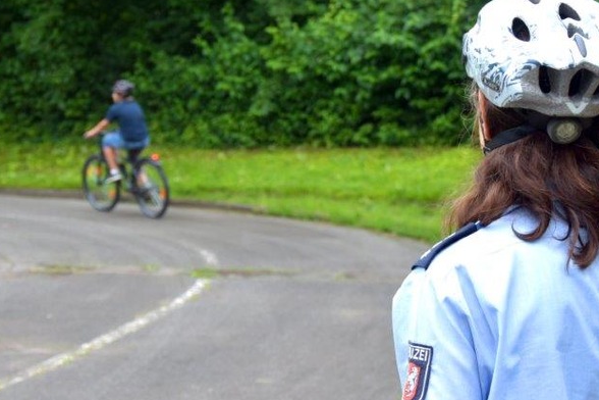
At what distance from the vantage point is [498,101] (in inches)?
97.4

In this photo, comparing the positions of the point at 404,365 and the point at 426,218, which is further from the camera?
the point at 426,218

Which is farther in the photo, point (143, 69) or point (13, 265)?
point (143, 69)

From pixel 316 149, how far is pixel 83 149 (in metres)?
4.92

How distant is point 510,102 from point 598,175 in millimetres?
203

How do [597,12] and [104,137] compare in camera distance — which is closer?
[597,12]

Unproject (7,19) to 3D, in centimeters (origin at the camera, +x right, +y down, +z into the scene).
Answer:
(-654, -403, 3124)

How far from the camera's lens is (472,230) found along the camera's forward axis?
2417mm

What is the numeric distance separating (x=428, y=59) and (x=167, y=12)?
24.3 ft

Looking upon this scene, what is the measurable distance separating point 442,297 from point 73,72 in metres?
28.1

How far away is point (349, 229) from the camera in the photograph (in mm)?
17844

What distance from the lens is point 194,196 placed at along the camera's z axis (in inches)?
846

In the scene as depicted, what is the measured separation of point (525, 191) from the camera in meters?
2.40

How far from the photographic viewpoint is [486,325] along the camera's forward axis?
233 centimetres

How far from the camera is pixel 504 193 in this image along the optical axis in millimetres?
2421

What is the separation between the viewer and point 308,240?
54.4 feet

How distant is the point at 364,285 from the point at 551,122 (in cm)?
1073

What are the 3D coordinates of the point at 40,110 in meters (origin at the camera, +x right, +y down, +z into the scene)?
(-5.66, -1.94, 30.39)

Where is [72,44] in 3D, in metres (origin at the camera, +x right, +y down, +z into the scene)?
(-4.91, -3.37, 30.20)

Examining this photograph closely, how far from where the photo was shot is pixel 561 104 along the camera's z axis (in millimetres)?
2425

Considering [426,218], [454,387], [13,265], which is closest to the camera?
[454,387]

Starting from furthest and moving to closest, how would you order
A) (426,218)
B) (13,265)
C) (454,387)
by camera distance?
(426,218)
(13,265)
(454,387)

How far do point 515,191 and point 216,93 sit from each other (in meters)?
25.8
